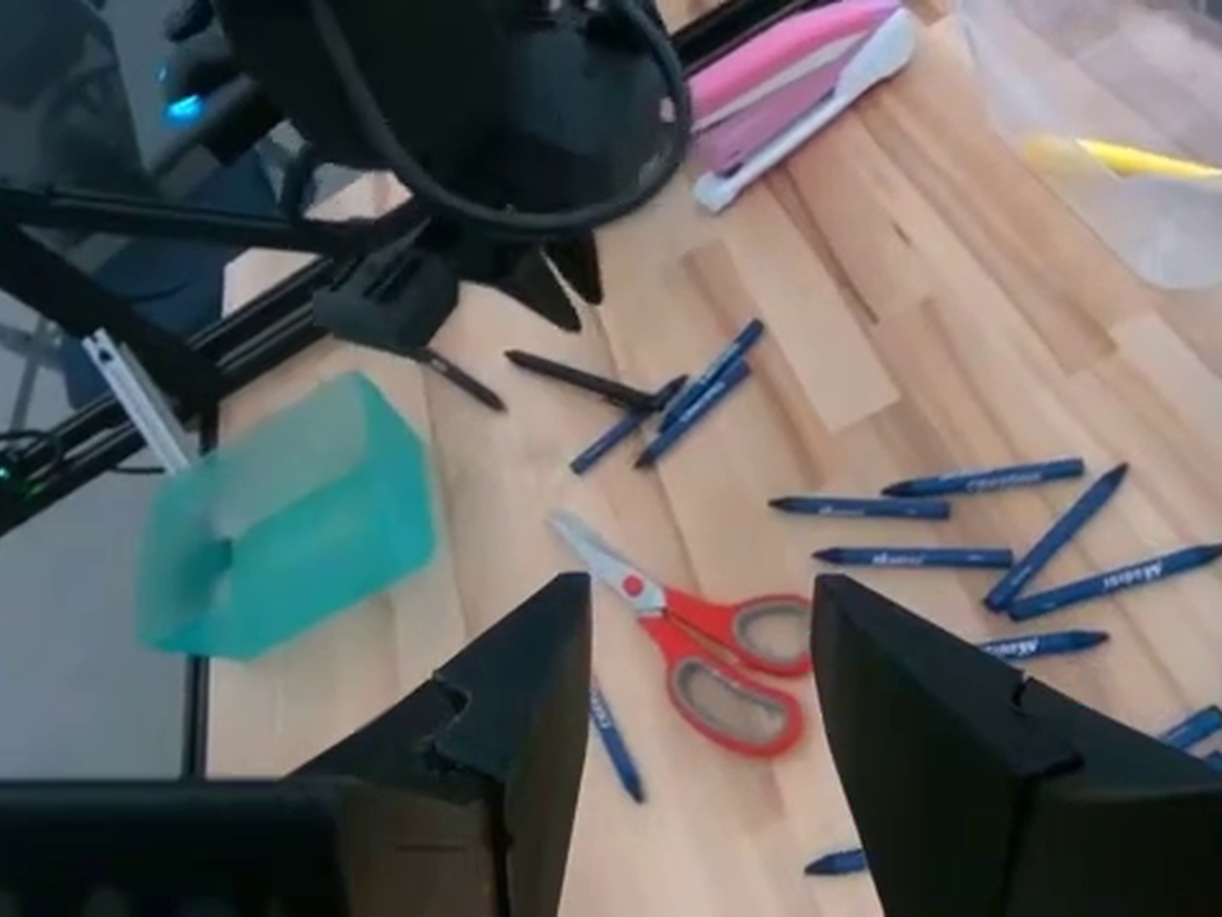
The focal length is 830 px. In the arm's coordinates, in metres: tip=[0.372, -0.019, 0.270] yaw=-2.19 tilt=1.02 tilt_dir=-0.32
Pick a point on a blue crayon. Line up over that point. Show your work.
Blue crayon: pixel (1106, 485)
Going straight down, the gripper lands at: (968, 876)
Error right in the image ≈ 0.089 m
Error up in the image ≈ 0.148 m
Image right, in the arm's axes = (cos(yaw), sin(yaw)) = (cos(-2.19), sin(-2.19)) = (-0.580, -0.814)
Image up, in the arm's axes = (-sin(yaw), cos(yaw)) = (0.814, -0.580)
Move = error right × image right + error up × image up = 0.089 × (-0.580, -0.814) + 0.148 × (0.814, -0.580) = (0.069, -0.158) m
Target = tip + move = (0.372, -0.019) + (0.069, -0.158) = (0.441, -0.177) m
Length of the move = √(0.069² + (-0.158)²) = 0.172 m
Lined up before moving (within 0.02 m)? 0.172 ≥ 0.02, so no
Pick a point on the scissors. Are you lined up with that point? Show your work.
Scissors: pixel (737, 711)
Going straight down, the gripper lands at: (968, 876)
Error right in the image ≈ -0.086 m
Error up in the image ≈ 0.073 m
Image right, in the arm's axes = (cos(yaw), sin(yaw)) = (cos(-2.19), sin(-2.19)) = (-0.580, -0.814)
Image up, in the arm's axes = (-sin(yaw), cos(yaw)) = (0.814, -0.580)
Move = error right × image right + error up × image up = -0.086 × (-0.580, -0.814) + 0.073 × (0.814, -0.580) = (0.109, 0.028) m
Target = tip + move = (0.372, -0.019) + (0.109, 0.028) = (0.481, 0.009) m
Length of the move = √(0.109² + 0.028²) = 0.113 m
Lined up (within 0.02 m)? 0.113 ≥ 0.02, so no
